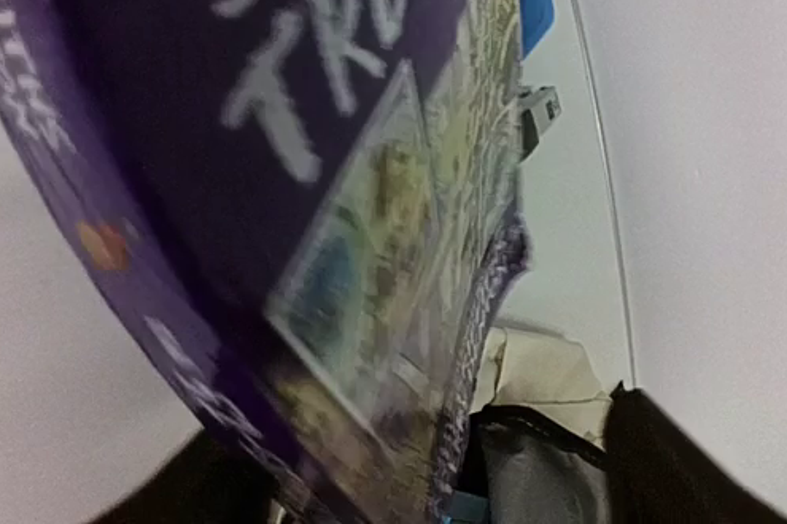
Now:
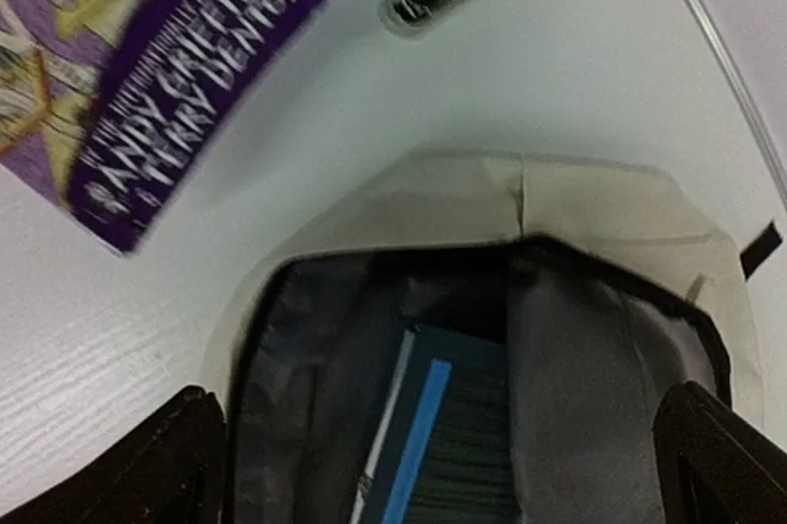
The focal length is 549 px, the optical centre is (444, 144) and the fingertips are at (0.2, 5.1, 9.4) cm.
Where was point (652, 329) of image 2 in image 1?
[583, 480]
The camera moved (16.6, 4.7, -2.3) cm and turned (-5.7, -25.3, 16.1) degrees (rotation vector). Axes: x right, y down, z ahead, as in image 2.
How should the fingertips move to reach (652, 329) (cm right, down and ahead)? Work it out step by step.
Match in image 1: (583, 480)
Lens distortion: too large to triangulate
Depth by eye ≈ 26.1 cm
Right of the camera ≈ 10.8 cm
Down from the camera ≈ 9.7 cm
Offset = (right, down, depth) - fingertips = (10.8, 9.7, 26.1) - (0.2, 5.1, 9.4) = (10.6, 4.6, 16.7) cm
Between the fingers? no
